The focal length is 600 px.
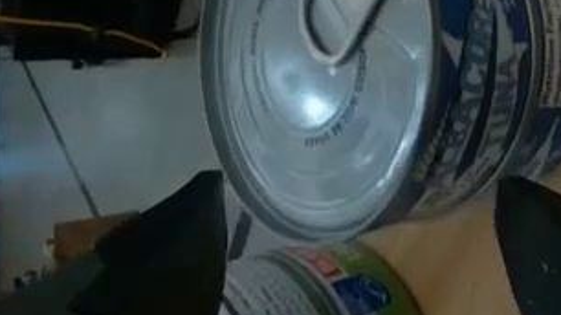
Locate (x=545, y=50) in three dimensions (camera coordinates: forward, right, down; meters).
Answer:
(0.123, 0.057, -0.023)

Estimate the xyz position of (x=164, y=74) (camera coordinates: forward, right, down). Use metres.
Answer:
(2.315, -0.447, -0.327)

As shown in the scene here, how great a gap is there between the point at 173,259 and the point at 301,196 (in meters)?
0.062

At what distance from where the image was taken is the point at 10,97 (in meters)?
4.365

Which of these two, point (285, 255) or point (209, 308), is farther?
point (285, 255)

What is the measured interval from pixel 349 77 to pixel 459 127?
0.024 m

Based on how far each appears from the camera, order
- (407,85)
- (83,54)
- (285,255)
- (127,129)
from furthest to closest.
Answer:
(127,129)
(83,54)
(285,255)
(407,85)

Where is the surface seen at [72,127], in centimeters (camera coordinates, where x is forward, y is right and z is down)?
(332.3, -113.3, -17.3)

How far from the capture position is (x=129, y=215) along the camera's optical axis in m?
2.784

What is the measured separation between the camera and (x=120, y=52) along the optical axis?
2.153 metres

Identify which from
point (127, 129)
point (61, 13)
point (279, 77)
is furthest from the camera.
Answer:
point (127, 129)

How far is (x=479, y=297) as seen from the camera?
0.178 m

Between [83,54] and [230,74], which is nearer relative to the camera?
[230,74]

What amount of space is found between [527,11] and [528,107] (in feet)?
0.067

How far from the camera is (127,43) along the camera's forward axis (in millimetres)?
2116

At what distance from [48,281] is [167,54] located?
2.249 metres

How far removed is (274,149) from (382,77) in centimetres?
4.2

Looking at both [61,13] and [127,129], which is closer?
[61,13]

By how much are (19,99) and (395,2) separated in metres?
4.453

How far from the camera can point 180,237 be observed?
8.1cm

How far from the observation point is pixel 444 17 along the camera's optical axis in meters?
0.105

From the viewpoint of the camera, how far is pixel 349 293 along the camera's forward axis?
18.8cm

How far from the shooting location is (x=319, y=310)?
0.589ft
